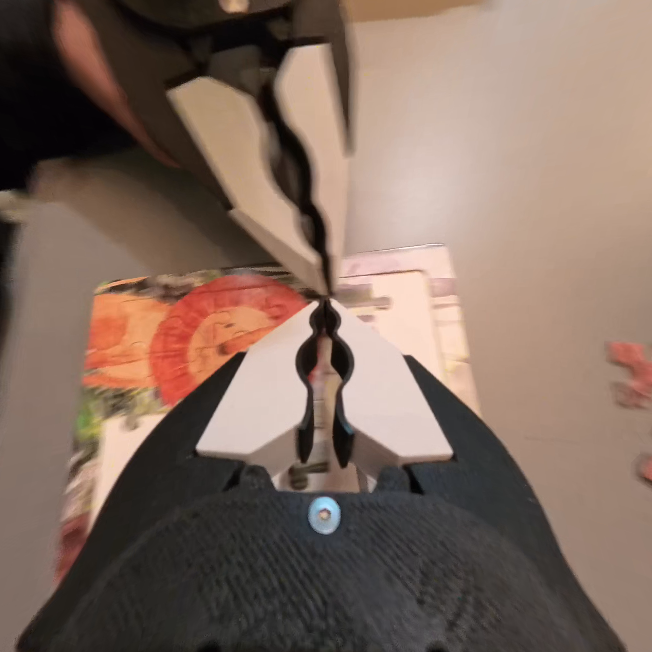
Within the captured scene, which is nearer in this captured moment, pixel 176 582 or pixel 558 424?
pixel 176 582

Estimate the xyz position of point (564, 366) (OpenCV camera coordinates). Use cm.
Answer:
(12.1, 2.0, 13.9)

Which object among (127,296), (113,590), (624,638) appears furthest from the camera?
(127,296)

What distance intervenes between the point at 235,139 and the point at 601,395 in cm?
20.2

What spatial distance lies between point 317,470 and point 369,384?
79mm

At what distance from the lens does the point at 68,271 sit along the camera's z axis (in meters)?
0.18

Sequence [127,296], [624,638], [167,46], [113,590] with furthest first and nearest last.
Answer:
1. [127,296]
2. [624,638]
3. [167,46]
4. [113,590]

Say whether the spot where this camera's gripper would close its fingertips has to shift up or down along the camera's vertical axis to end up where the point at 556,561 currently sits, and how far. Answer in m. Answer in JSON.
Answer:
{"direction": "down", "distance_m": 0.055}

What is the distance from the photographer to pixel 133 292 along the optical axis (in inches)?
6.70

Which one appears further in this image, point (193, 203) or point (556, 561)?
point (193, 203)

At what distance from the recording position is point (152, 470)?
6.1cm

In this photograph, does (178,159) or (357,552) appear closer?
(357,552)

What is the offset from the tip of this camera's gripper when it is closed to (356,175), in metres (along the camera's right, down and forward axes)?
(0.020, -0.083, 0.024)

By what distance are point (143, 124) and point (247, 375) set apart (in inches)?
3.66

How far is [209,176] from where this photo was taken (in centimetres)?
10.6

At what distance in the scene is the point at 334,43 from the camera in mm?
110

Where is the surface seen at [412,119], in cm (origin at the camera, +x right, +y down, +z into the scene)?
(5.8, -13.8, 18.3)

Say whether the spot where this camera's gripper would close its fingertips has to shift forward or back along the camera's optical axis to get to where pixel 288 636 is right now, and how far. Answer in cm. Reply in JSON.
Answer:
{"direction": "back", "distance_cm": 11.5}

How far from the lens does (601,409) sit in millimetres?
133

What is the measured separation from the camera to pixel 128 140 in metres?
0.20

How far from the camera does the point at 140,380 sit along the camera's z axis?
156 mm

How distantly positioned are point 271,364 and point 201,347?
8.6 cm

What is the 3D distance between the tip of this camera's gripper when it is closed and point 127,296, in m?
0.12

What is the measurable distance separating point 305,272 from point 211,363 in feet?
0.24

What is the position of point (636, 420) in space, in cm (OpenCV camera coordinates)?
(14.8, 4.5, 13.0)

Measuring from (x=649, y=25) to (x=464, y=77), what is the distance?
0.12 m

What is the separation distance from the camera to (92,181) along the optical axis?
195 mm
